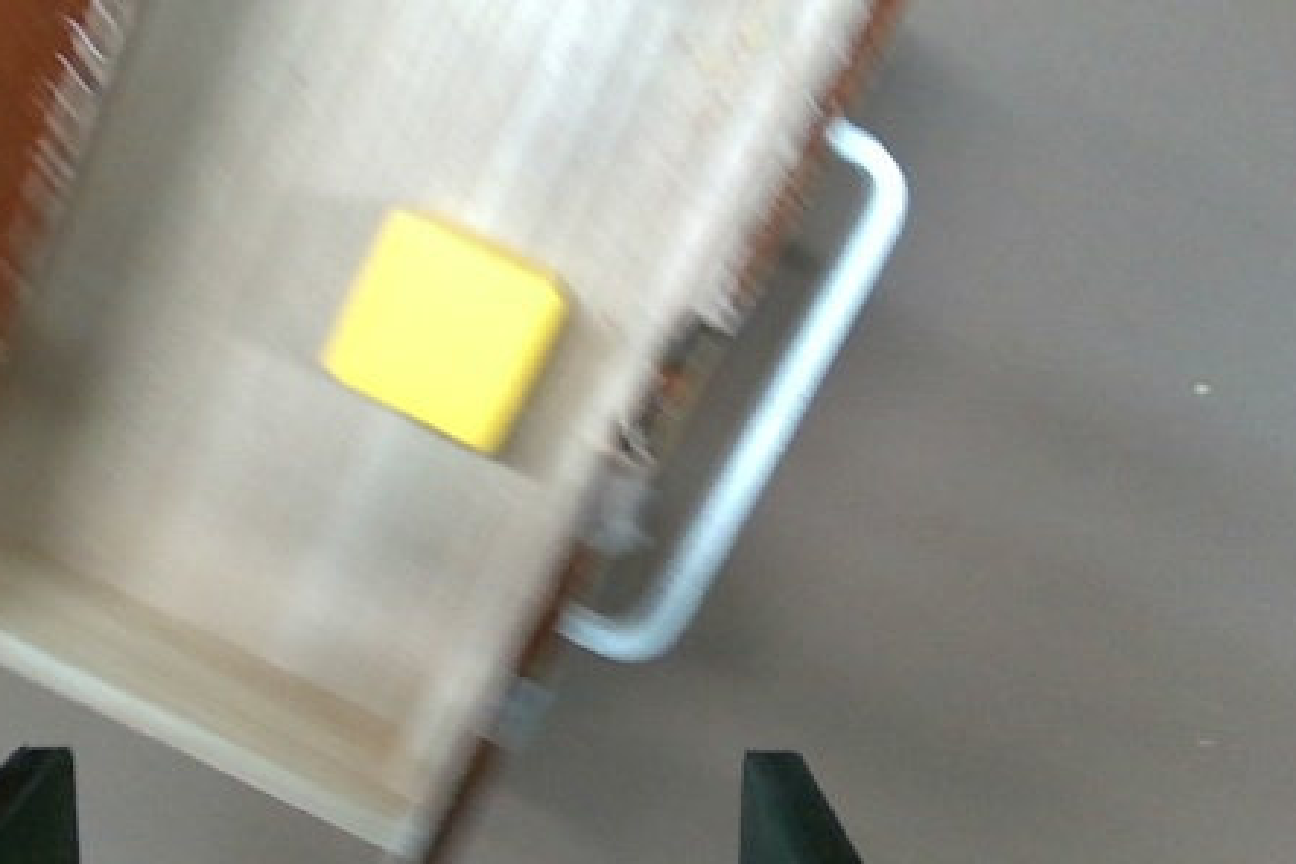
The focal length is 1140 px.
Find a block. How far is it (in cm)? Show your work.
Position in the image: (445, 331)
Edge pixels: (351, 281), (539, 375)
Apparent size = sqrt((539 - 351)^2 + (375 - 281)^2) = 210 px
True size ≈ 5.7 cm
Depth = focal length * true size / apparent size = 1140 * 5.7 / 210 = 30.9 cm
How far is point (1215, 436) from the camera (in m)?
0.441
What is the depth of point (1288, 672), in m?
0.451
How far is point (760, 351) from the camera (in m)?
0.459
